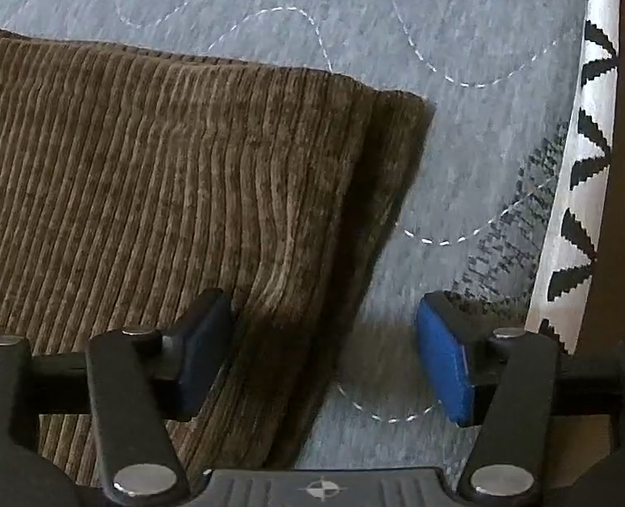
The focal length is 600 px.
Q: Tell me the distance from the viewpoint to the point at (443, 224). Tell me briefly.
A: 16.8 centimeters from the camera.
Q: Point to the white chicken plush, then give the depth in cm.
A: I can't see the white chicken plush here.
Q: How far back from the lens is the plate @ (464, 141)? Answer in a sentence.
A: The camera can't see the plate from here.
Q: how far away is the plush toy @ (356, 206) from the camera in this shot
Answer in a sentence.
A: I can't see the plush toy here.
